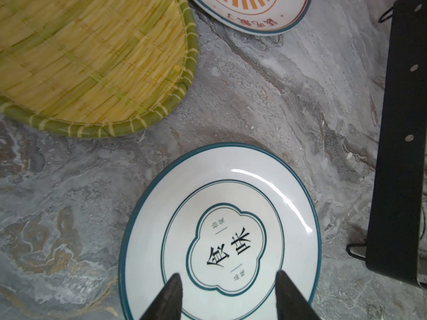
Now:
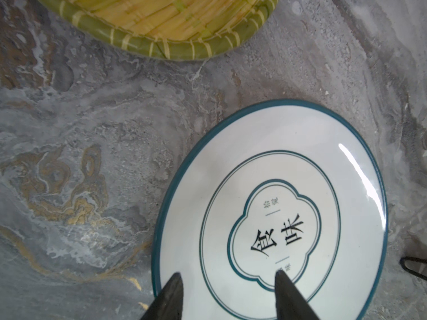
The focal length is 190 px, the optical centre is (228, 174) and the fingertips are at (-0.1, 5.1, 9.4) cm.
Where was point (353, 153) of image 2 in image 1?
[277, 172]
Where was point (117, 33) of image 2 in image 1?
[73, 127]
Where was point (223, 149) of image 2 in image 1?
[170, 188]
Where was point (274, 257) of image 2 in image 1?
[228, 266]
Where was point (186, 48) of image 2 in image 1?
[126, 126]
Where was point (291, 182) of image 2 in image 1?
[233, 203]
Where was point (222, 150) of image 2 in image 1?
[169, 190]
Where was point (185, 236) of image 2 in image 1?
[147, 264]
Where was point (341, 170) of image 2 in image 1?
[272, 186]
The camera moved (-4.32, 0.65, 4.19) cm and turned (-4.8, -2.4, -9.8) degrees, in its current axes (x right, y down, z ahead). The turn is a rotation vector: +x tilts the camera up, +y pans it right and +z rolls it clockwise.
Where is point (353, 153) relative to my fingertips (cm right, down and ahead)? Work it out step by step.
Same point in image 1: (277, 172)
Lens distortion: small
With the camera's turn undone = (277, 172) rotated by (4.8, 2.4, 9.8) degrees = (287, 165)
Parallax in x = 287 − 353 = -66 px
Pixels from centre = 287 − 228 = 59 px
Depth = (focal length × move right − pixels from centre × move ahead) ÷ parallax = (190 × (-4.32) − 59 × 4.19) ÷ (-66) = (-820.8 − 247.21) ÷ (-66) = -1068.01 ÷ (-66) = 16.2 cm
Right of the camera = (x − centre x) × depth ÷ focal length = (353 − 228) × 16.2 ÷ 190 = 10.7 cm
Down from the camera = (y − centre y) × depth ÷ focal length = (153 − 174) × 16.2 ÷ 190 = -1.8 cm
From the fingertips = (right, down, depth) − fingertips = (10.7, -1.8, 16.2) − (-0.1, 5.1, 9.4) = (10.8, -6.9, 6.8) cm
If I closed now, would that point be between the fingertips? no
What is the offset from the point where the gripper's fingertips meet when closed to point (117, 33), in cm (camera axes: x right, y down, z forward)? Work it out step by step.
Same point in image 1: (73, 127)
Lens distortion: small, but non-square pixels can throw off triangulation
Depth ≈ 10.0 cm
Right of the camera ≈ -5.9 cm
Down from the camera ≈ -6.9 cm
From the fingertips = (right, down, depth) − fingertips = (-5.9, -6.9, 10.0) − (-0.1, 5.1, 9.4) = (-5.8, -12.0, 0.6) cm
If I closed now, would that point be between the fingertips? no
